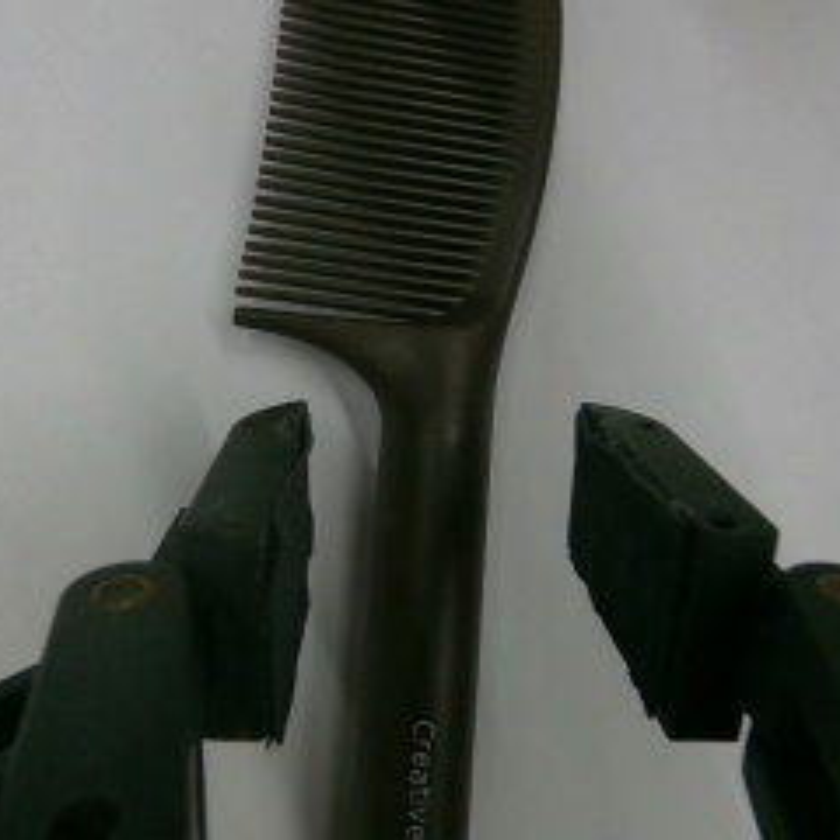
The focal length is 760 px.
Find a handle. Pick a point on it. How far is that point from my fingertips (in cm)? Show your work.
Where the fingertips would meet: at (440, 463), depth ~ 11.2 cm
Handle: at (421, 666), depth ~ 11.7 cm
Ahead = object depth - fingertip depth = 11.7 - 11.2 = 0.5 cm
Right of the fingertips ~ -0.2 cm
Down from the fingertips ~ 3.1 cm
Straight-line distance = sqrt(ahead**2 + right**2 + down**2) = sqrt(0.5**2 + (-0.2)**2 + 3.1**2) = 3.1 cm
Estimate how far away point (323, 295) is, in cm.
12.6
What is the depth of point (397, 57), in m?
0.133
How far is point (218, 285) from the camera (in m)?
0.129
